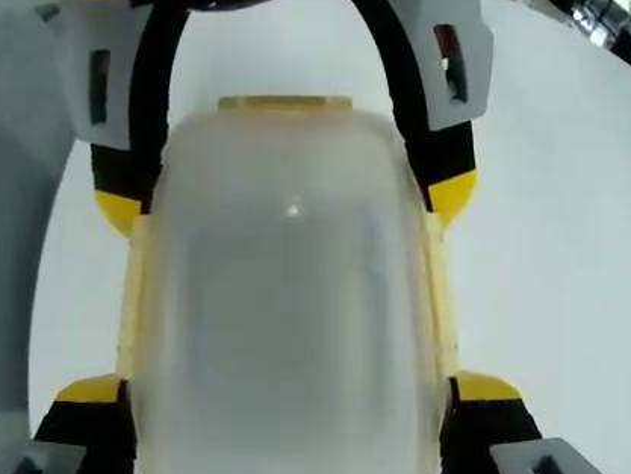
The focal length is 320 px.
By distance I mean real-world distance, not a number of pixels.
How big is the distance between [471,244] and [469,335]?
0.201 ft

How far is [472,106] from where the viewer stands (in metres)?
0.081

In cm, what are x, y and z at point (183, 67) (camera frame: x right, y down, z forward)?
(-11.7, -15.4, 24.4)

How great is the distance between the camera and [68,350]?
0.500 feet

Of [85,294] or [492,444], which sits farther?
[85,294]

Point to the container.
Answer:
(288, 321)

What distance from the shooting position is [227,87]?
236 millimetres

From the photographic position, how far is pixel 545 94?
0.285m

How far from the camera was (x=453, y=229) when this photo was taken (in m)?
0.205

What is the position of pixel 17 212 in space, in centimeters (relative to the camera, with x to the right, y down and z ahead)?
(-24.0, -1.7, 17.5)

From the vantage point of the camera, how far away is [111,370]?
15.3 centimetres

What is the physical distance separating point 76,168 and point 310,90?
0.201 metres

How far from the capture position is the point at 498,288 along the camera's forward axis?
0.629 feet

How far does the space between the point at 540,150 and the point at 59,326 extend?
421 mm

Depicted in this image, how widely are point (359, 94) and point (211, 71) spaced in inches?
5.11

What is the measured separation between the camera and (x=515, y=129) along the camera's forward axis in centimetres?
25.0

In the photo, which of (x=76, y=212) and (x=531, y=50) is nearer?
(x=76, y=212)

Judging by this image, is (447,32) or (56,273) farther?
(56,273)
